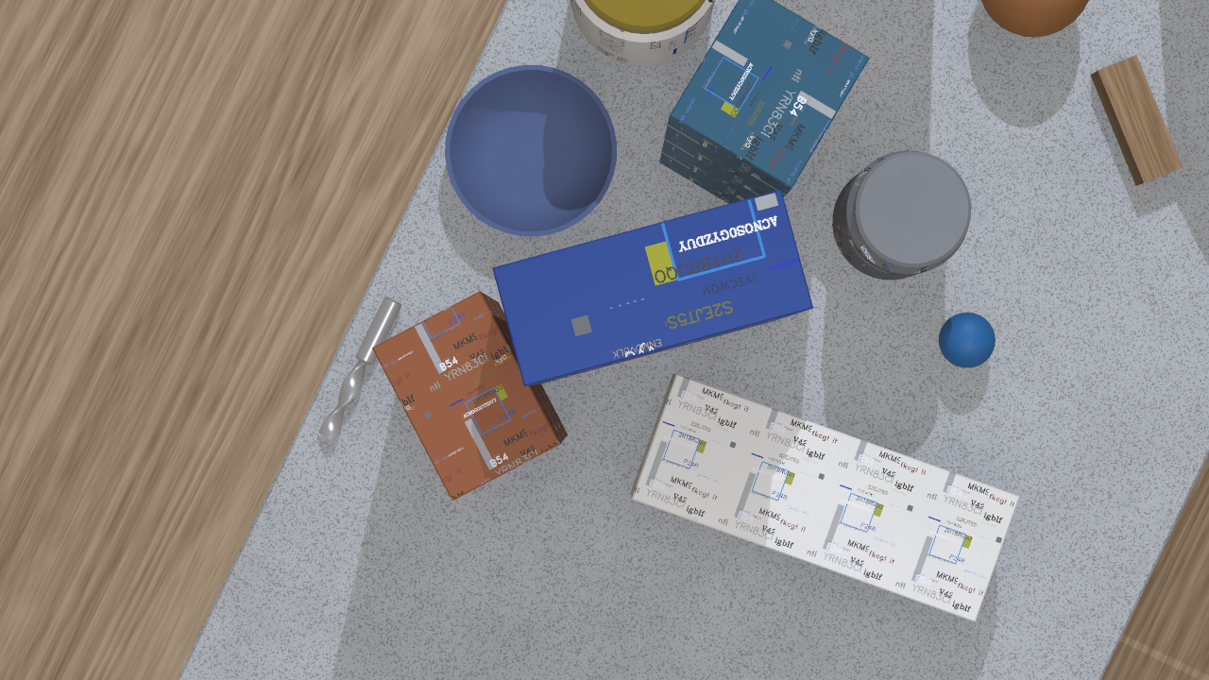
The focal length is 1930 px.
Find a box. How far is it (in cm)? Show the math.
Location: (468, 395)
Edge pixels: (431, 317), (511, 469)
Size in the image = √((511 − 431)² + (469 − 317)²) = 172 px
Real size ≈ 9.0 cm
Depth = focal length × real size ÷ size in the image = 1930 × 9.0 ÷ 172 = 101.0 cm
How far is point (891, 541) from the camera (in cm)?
110.2
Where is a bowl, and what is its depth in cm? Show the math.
Location: (531, 150)
Edge pixels: (445, 150), (616, 150)
Size in the image = 616 − 445 = 171 px
Real size ≈ 10.2 cm
Depth = focal length × real size ÷ size in the image = 1930 × 10.2 ÷ 171 = 115.1 cm
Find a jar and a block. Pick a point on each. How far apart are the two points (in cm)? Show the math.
Jar: at (902, 215), depth ≈ 107.5 cm
Block: at (1136, 120), depth ≈ 115.5 cm
Offset across the image ≈ 16.5 cm
Depth offset = 115.5 − 107.5 = 8.0 cm
Distance = √(offset across the image² + depth offset²) = √(16.5² + 8.0²) = 18.3 cm
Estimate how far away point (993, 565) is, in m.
1.10
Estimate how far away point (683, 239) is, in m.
0.95
